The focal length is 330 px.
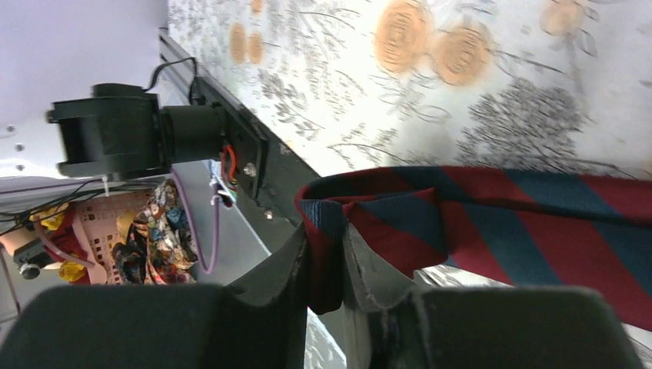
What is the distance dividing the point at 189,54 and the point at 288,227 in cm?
31.0

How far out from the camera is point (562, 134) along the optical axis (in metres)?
0.131

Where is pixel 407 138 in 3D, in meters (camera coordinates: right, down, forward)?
(0.045, -0.029, 0.192)

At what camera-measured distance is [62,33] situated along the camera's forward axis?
19.15 inches

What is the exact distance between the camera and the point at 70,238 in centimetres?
64.1

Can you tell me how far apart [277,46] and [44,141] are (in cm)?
22.1

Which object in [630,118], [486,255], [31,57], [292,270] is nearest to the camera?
[292,270]

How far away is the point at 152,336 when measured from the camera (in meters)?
0.030

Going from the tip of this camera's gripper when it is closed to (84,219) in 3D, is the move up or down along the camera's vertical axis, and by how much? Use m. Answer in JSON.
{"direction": "down", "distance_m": 0.043}

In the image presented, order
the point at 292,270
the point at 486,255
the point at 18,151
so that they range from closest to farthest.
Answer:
the point at 292,270, the point at 486,255, the point at 18,151

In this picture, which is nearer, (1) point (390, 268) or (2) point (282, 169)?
(1) point (390, 268)

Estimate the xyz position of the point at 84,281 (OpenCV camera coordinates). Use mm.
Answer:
(-512, 196, 689)

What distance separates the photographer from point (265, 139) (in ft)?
1.058

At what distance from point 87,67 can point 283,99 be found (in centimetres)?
43.6

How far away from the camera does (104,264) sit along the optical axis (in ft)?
2.215

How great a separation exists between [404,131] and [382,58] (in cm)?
4.6

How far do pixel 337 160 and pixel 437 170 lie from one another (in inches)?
3.54

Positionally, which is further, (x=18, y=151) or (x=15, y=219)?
(x=15, y=219)

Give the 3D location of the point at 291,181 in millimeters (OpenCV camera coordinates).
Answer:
(-34, -7, 300)

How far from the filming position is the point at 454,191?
162 millimetres

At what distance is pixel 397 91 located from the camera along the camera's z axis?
19.2 centimetres

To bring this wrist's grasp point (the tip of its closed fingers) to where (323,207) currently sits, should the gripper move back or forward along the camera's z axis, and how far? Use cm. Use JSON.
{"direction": "back", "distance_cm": 3.1}

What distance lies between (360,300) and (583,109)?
0.120 meters

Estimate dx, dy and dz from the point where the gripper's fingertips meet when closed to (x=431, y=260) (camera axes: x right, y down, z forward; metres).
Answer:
(0.051, 0.017, 0.015)

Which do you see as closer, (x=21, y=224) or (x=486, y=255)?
(x=486, y=255)

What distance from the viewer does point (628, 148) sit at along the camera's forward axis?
4.58 inches

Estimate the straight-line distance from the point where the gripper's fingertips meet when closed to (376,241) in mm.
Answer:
23
